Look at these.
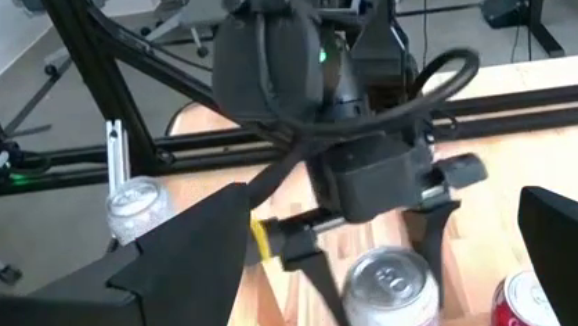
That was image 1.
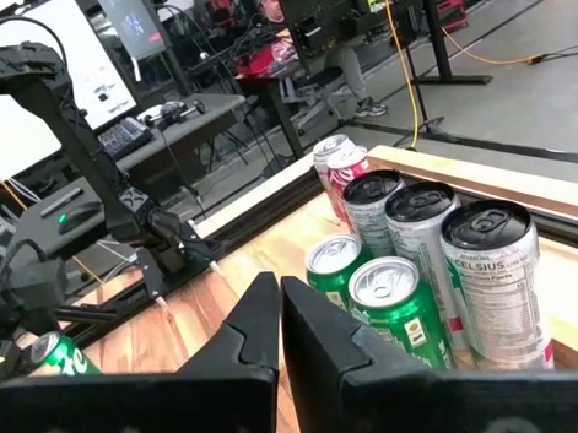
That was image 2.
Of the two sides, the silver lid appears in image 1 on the right.
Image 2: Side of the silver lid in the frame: right.
